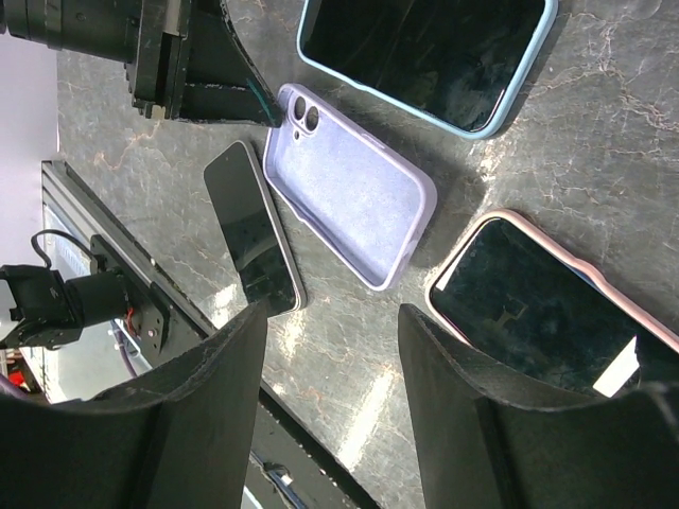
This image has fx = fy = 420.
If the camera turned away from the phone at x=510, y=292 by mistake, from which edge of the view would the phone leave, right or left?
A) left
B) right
B

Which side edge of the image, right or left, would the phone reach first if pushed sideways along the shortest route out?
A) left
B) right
B

